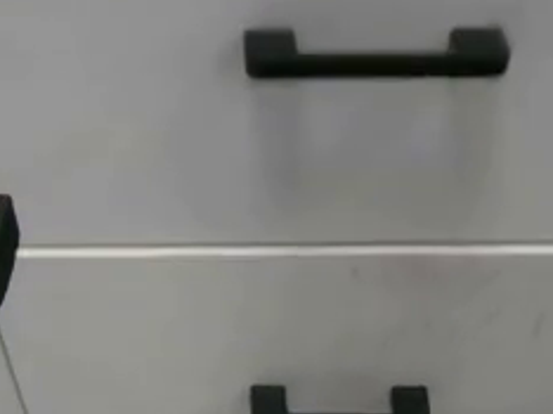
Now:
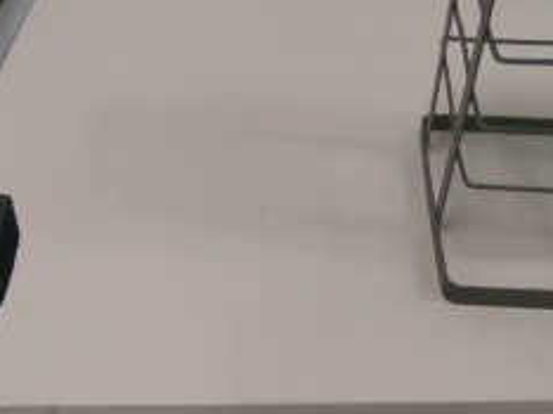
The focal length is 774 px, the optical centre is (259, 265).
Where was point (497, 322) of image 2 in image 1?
out of view
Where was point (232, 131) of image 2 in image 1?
out of view
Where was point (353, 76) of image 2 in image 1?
out of view
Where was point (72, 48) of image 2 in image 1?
out of view
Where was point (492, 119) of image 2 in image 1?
out of view
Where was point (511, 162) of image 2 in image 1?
out of view
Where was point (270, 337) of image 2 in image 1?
out of view
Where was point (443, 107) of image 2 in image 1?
out of view
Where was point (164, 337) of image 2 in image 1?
out of view
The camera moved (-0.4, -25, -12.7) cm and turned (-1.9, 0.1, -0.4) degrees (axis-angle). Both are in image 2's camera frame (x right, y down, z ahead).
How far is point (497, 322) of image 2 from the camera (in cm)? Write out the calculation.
Same point in image 1: out of view, so can't triangulate
Depth: about 36.4 cm
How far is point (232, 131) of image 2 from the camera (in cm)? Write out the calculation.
Same point in image 1: out of view, so can't triangulate
Depth: about 48.1 cm
